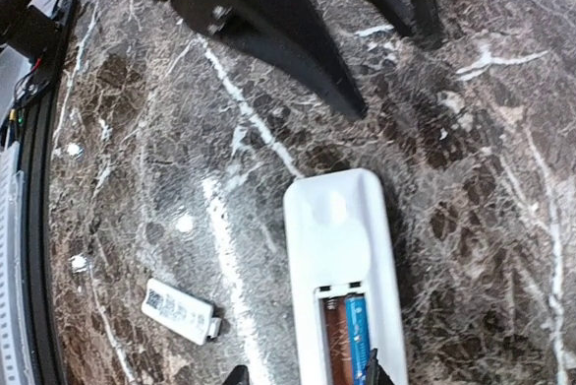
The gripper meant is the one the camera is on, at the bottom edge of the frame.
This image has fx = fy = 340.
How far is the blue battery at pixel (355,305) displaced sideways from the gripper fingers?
right: 0.021 meters

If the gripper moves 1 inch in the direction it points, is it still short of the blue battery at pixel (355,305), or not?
yes

